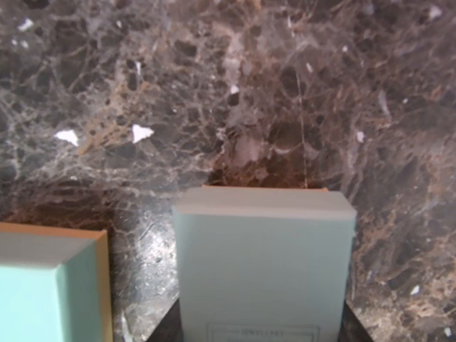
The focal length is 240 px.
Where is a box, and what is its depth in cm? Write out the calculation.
Position in the image: (267, 310)
Endpoints: (179, 280), (345, 280)
Span in the image = 345 - 179 = 166 px
Real span: about 4.9 cm
Depth = focal length * real span / span in the image = 240 * 4.9 / 166 = 7.1 cm
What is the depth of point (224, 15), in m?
0.083
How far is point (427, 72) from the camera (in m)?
0.086
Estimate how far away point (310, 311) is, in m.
0.073
